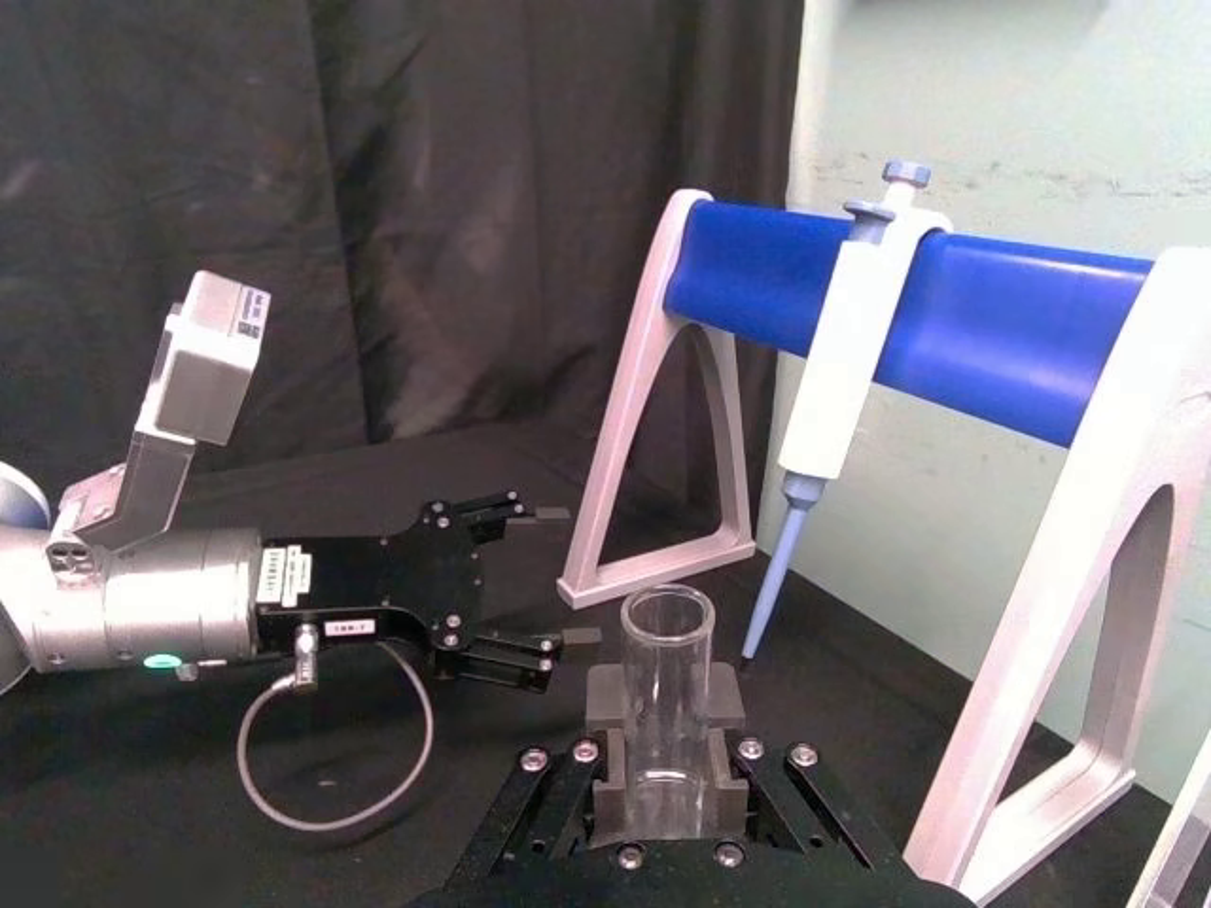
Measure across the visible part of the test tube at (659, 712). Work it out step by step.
Physical size ≈ 1.6 cm
Edges: (625, 712), (706, 712)
Apparent size = 706 - 625 = 81 px
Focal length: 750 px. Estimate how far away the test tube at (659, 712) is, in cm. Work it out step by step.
Depth = focal length · physical size / apparent size = 750 · 1.6 / 81 = 14.8 cm
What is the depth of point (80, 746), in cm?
38.5
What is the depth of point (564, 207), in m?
0.77
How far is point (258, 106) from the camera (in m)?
0.60
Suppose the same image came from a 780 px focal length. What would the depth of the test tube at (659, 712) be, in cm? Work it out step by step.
Depth = focal length · physical size / apparent size = 780 · 1.6 / 81 = 15.4 cm
